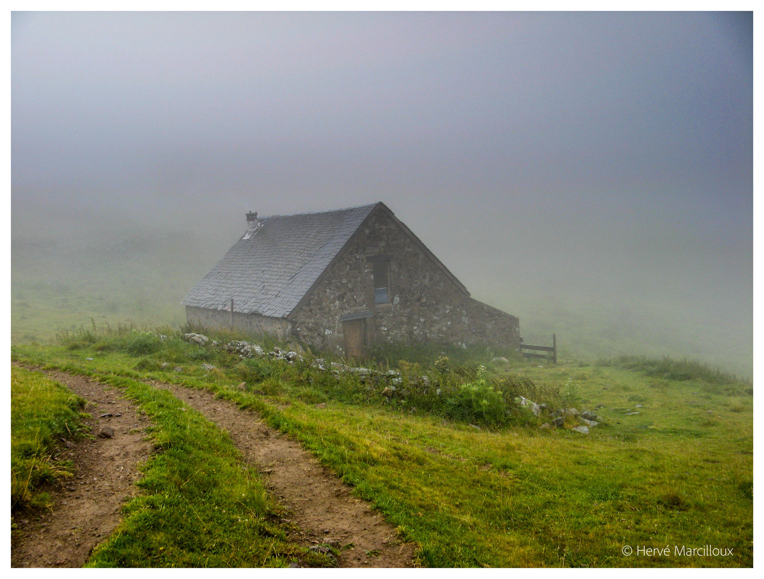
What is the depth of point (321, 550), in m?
5.520
